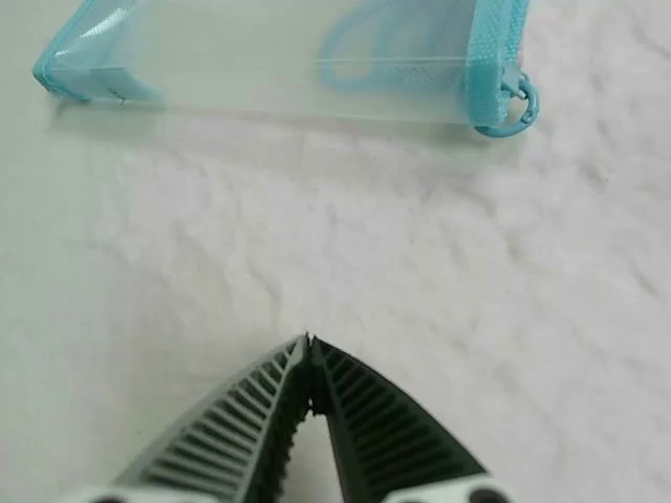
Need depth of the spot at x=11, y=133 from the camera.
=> Approx. 10.0 in
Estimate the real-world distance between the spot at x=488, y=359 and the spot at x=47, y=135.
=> Approx. 9.4 in
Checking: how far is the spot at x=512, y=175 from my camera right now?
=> Approx. 6.5 in
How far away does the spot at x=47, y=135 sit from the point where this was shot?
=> Approx. 9.6 in
